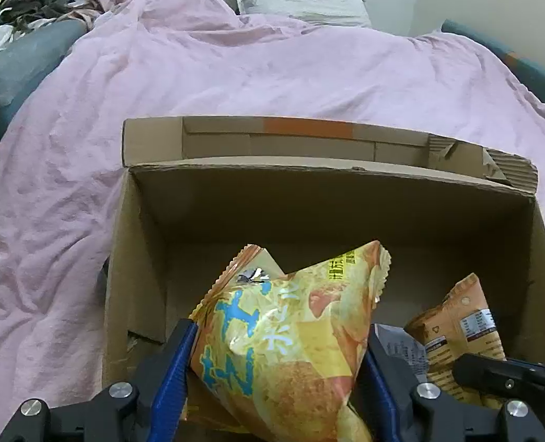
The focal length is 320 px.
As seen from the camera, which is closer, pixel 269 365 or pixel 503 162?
pixel 269 365

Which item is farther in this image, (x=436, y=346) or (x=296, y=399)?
(x=436, y=346)

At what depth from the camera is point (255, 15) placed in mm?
889

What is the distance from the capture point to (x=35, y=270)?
10.16 inches

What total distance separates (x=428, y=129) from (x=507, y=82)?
63.4 cm

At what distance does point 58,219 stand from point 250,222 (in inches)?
9.01

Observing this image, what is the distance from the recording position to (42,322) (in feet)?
0.749

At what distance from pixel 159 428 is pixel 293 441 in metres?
0.036

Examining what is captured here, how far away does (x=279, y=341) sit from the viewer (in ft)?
0.266

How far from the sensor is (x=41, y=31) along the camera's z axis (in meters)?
0.388

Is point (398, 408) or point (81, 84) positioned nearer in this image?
point (398, 408)

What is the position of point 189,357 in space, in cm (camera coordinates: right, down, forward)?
(-2.7, 4.4, 9.6)

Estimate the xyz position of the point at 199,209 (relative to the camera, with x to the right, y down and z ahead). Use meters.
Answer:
(-0.045, -0.008, 0.198)

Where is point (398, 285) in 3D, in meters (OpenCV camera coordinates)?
(0.105, 0.052, 0.250)

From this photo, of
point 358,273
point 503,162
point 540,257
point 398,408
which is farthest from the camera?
point 503,162

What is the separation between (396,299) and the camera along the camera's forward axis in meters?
0.244

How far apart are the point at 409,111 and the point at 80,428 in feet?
2.144

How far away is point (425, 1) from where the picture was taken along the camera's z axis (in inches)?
50.80

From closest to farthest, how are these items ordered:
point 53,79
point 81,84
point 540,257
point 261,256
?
point 261,256, point 540,257, point 53,79, point 81,84

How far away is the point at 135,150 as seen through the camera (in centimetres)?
16.7

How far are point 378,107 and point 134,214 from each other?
0.528 m

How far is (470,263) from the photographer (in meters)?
0.260

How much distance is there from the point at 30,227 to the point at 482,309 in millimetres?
392
